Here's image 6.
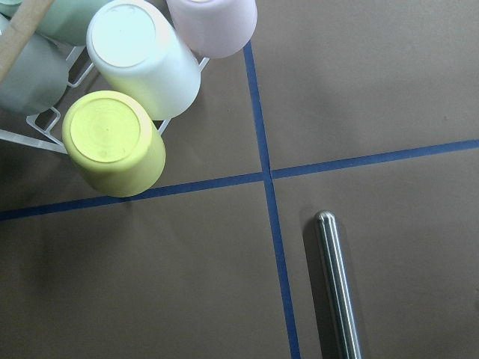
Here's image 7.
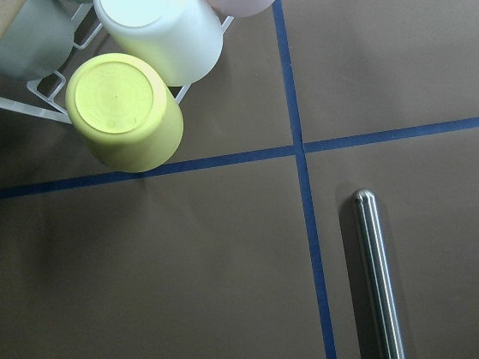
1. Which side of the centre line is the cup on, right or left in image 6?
Left.
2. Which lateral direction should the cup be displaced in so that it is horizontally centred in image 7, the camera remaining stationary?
Right.
